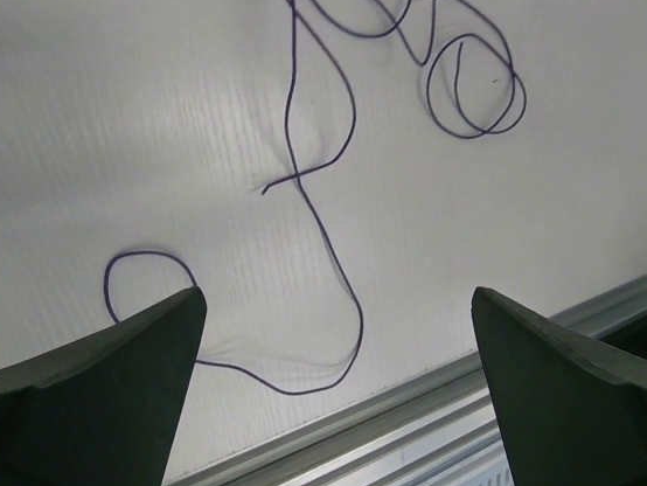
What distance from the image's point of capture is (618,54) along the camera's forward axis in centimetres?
35.6

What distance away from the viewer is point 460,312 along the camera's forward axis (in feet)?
1.16

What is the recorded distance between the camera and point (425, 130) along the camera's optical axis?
0.30 metres

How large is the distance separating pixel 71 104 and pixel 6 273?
87 mm

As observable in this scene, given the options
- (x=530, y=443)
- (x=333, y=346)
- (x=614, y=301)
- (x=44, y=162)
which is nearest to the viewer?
(x=530, y=443)

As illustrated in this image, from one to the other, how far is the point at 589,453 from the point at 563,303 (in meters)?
0.37

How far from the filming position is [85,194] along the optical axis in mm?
229

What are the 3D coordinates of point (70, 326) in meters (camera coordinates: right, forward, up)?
(-0.131, 0.240, -0.043)

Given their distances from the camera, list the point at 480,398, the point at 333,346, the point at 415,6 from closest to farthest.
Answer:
the point at 415,6, the point at 333,346, the point at 480,398

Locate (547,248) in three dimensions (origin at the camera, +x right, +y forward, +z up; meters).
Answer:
(0.188, 0.375, -0.004)

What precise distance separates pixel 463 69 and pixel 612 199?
20.5 centimetres

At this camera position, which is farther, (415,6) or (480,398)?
(480,398)

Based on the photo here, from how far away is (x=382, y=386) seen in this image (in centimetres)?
33.8

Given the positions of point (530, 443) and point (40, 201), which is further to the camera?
point (40, 201)

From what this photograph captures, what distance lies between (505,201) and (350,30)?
0.565 ft

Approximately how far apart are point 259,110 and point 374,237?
0.11 metres

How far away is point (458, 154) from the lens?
316 mm

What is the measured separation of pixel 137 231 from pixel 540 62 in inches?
11.69

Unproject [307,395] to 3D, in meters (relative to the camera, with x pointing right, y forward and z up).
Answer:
(-0.010, 0.312, -0.104)

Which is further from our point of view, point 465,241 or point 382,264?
point 465,241

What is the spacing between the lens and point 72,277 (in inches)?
9.27

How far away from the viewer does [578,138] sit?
360mm

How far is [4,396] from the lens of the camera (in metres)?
0.07
